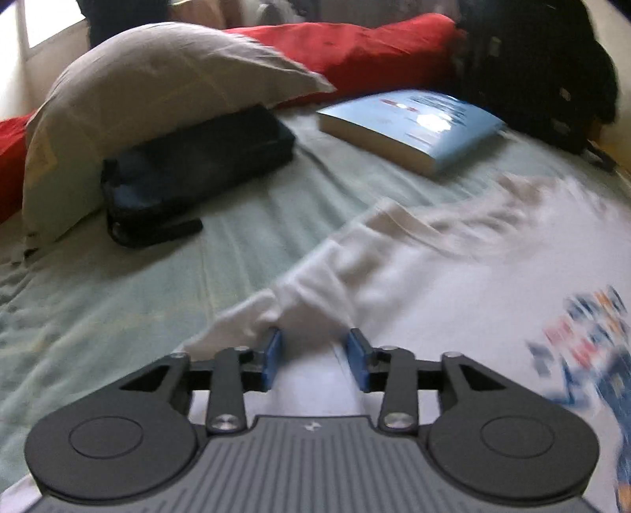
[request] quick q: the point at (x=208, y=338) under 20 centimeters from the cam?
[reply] yes
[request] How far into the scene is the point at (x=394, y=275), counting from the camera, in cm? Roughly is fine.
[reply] 18 centimeters
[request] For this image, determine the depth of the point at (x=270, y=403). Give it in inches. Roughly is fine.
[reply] 5 inches
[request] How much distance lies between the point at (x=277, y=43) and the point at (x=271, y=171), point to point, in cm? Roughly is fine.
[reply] 44 centimeters
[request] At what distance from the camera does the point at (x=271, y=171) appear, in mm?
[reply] 292 millimeters
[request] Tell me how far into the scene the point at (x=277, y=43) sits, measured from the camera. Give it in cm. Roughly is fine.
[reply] 51 centimeters
